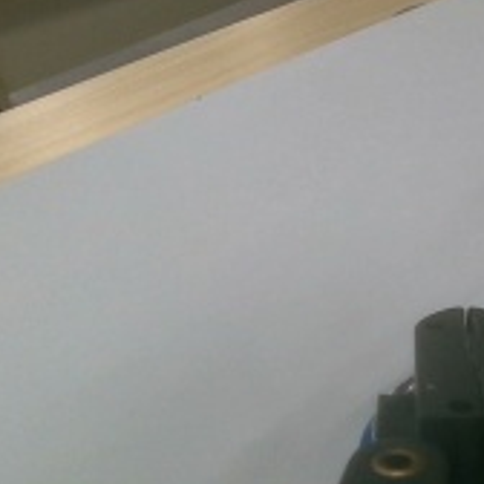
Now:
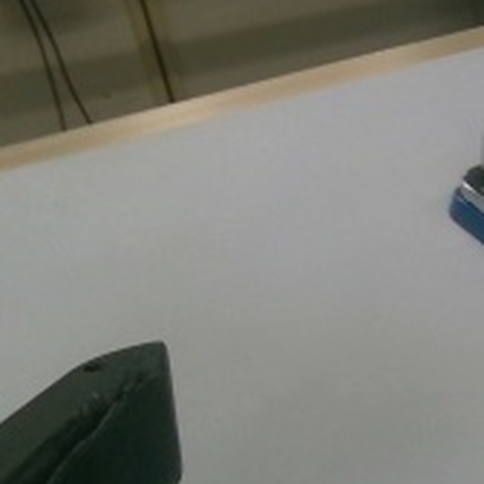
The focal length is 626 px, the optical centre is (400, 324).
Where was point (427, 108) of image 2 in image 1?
[289, 171]
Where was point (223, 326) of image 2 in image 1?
out of view
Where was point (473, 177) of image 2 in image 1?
[406, 434]
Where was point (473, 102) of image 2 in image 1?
[366, 150]
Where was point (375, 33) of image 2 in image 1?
out of view
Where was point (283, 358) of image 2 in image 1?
out of view
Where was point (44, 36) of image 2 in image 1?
out of view
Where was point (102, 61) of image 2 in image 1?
out of view
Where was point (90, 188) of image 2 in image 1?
out of view
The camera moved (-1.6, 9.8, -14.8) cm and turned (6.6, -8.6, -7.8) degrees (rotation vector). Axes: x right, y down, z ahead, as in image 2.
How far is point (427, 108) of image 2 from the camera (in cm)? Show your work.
Match in image 1: (289, 171)
Lens distortion: small
With the camera's turn undone = (289, 171) rotated by (-6.6, 8.6, 7.8) degrees = (401, 240)
Disparity in y = 240 - 108 = 132 px
Pixels from centre = 240 - 324 = -84 px
Depth = (focal length * move down - pixels from centre * move ahead) / disparity = (626 * 9.8 - (-84) * (-14.8)) / 132 = (6134.8 - 1243.2) / 132 = 4891.6 / 132 = 37.1 cm
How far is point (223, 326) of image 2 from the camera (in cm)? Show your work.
Match in image 1: out of view, so can't triangulate
Depth ~ 22.6 cm
